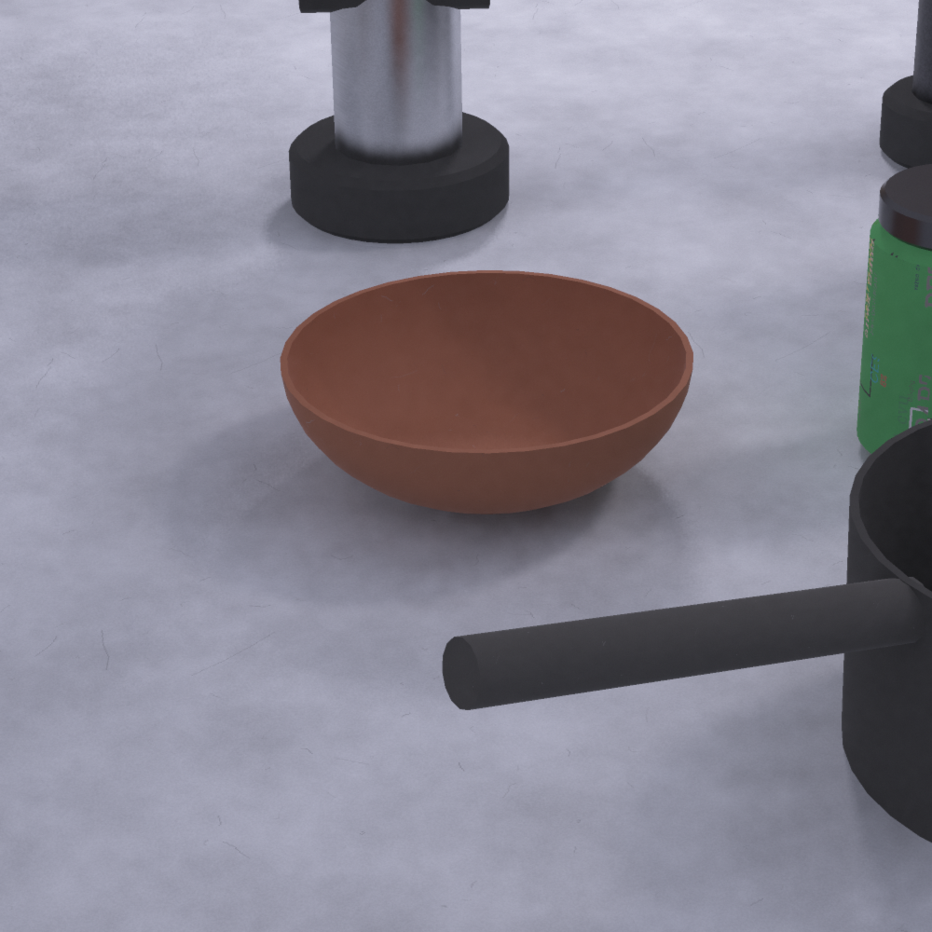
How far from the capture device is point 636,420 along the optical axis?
1010 millimetres

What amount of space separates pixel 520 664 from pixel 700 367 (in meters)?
0.46

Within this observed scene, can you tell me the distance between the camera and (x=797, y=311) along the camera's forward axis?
1223 mm

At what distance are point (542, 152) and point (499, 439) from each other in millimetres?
350

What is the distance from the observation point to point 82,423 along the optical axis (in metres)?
1.13

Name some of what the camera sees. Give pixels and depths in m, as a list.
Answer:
- bowl [486,387]: 1.134 m

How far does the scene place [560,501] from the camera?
1.03m

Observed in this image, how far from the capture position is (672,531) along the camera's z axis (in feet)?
3.41

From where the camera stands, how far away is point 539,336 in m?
1.14

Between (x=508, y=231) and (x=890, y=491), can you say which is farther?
(x=508, y=231)

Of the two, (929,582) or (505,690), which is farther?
(929,582)

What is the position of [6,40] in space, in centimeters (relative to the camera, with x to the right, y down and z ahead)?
(-29.0, -26.8, 159.1)

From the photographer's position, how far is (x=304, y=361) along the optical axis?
108.9 centimetres

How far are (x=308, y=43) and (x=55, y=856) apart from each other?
0.83 m

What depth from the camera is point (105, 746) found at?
910 millimetres

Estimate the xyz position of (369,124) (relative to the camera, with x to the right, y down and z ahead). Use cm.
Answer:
(-5.0, -17.5, 129.5)

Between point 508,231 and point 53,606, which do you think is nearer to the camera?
point 53,606

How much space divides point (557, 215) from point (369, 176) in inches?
4.22
